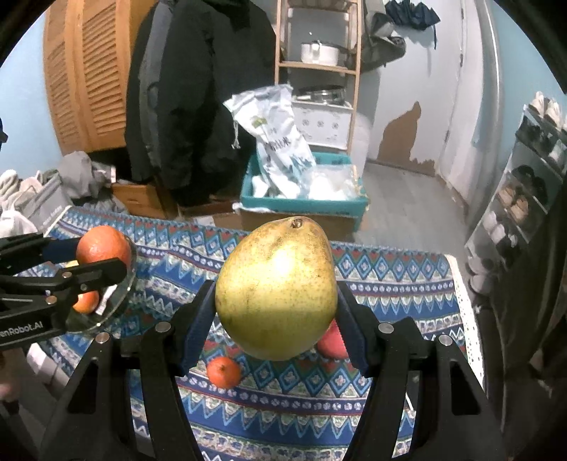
Estimate how far from the lens pixel (186,386) is.
[A] 4.8in
[B] 16.4in
[C] 2.6in
[D] 8.9in
D
Report the depth value at pixel (280,349).
[A] 7.4in
[B] 10.9in
[C] 5.0in
[D] 3.4in
D
Which one is closer up, pixel (397,67) or pixel (303,43)?
[A] pixel (303,43)
[B] pixel (397,67)
A
camera to pixel (271,401) distance pls
[A] 8.8in
[B] 4.5in
A
Please give distance of pixel (303,43) from pixel (117,244).
[A] 34.1in
[B] 51.8in
A
